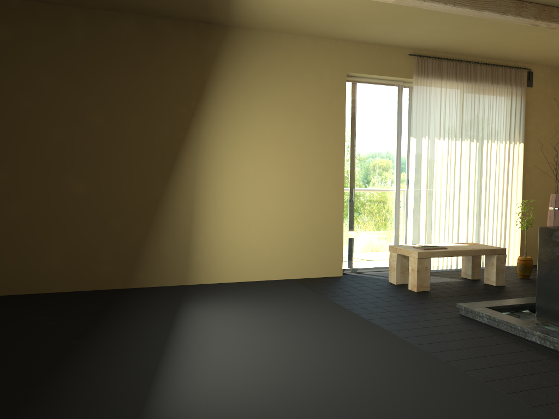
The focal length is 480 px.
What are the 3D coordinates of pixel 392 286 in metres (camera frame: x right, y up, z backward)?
(1.18, -0.87, -5.04)

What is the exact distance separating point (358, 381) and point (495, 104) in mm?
4761

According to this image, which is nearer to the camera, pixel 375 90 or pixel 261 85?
pixel 261 85

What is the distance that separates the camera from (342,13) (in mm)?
4565

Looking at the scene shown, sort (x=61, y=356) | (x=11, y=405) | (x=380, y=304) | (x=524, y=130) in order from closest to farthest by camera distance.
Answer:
(x=11, y=405)
(x=61, y=356)
(x=380, y=304)
(x=524, y=130)

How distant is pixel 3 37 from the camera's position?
169 inches

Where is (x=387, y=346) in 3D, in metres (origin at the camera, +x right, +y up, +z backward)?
(0.71, -0.94, -3.17)

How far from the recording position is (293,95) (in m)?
5.25

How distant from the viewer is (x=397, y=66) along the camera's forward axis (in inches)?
223

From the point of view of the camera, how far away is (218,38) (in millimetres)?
4949

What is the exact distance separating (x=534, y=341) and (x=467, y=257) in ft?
7.39

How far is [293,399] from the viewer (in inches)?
93.4

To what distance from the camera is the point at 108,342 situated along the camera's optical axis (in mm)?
3151

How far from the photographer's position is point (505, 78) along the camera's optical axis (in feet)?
20.3

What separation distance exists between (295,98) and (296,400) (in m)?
3.58

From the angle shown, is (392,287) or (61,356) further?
(392,287)

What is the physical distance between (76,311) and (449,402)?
289cm

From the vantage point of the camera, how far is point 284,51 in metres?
5.19

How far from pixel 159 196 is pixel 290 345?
231 cm

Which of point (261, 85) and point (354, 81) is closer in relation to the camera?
point (261, 85)

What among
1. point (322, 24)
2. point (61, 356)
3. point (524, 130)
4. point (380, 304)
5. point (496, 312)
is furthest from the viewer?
point (524, 130)

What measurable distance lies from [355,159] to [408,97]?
3.51ft

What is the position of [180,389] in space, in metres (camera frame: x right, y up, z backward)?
(-0.50, -0.95, -2.46)
